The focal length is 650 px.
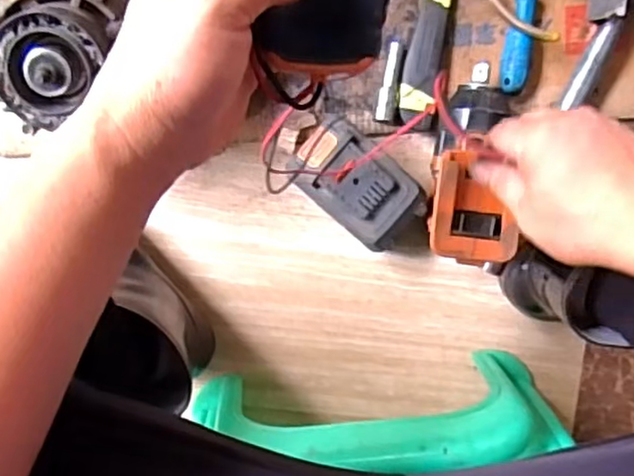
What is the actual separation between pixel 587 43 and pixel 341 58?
17.69 inches

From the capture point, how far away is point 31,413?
9.91 inches

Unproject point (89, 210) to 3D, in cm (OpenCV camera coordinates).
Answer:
(-9.0, -1.0, 25.3)

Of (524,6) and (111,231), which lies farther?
(524,6)

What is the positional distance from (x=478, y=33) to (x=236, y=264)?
1.114ft

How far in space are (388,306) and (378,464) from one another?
24.1cm

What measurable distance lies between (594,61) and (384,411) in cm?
40.4

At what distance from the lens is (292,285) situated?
0.695 meters

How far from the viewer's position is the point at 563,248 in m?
0.368

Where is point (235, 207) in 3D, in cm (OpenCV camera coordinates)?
(-8.7, -3.2, 68.7)

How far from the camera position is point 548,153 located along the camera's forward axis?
36.2 centimetres

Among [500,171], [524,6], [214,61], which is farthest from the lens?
[524,6]

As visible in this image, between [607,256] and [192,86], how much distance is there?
0.234m

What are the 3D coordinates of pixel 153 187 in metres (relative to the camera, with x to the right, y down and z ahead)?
(-0.071, -0.022, 0.281)

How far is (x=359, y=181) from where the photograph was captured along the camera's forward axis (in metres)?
0.604

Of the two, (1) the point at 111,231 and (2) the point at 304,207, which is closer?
(1) the point at 111,231

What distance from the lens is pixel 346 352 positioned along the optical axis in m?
0.694

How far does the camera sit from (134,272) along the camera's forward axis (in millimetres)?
605

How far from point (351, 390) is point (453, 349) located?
4.62 inches

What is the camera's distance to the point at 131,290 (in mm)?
590

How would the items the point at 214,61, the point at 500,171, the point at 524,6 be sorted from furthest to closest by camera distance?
the point at 524,6 → the point at 500,171 → the point at 214,61

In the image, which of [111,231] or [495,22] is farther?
[495,22]

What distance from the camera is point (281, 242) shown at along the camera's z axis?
68.6cm
